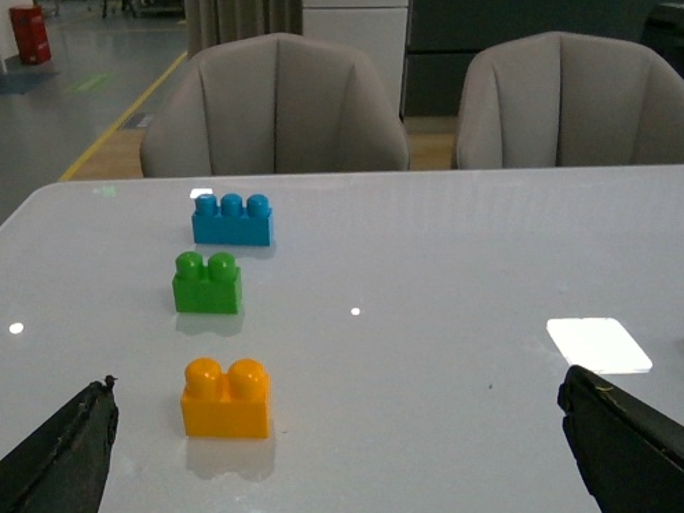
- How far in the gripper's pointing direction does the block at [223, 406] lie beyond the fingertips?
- It's 0.218 meters.
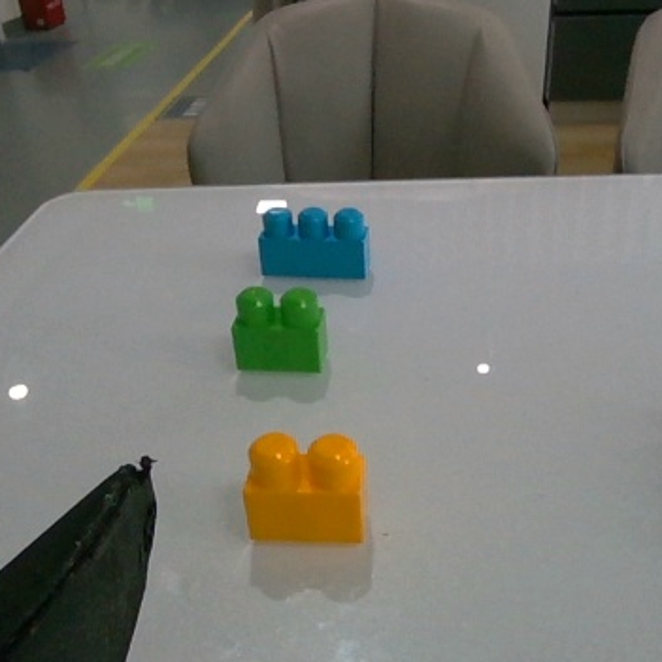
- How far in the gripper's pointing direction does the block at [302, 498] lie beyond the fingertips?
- It's 0.217 meters.
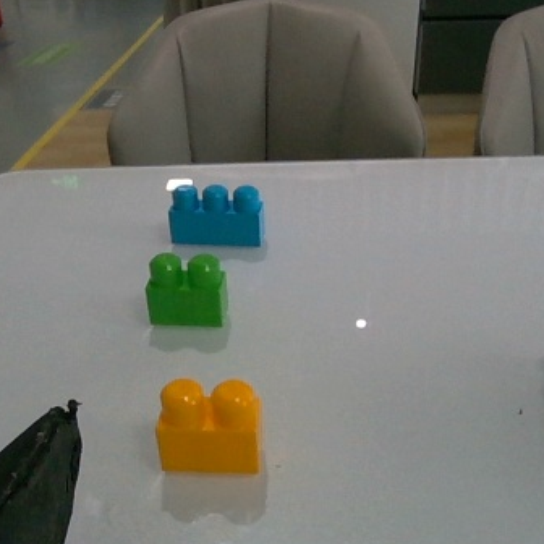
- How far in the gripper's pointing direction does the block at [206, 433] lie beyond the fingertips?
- It's 0.217 meters.
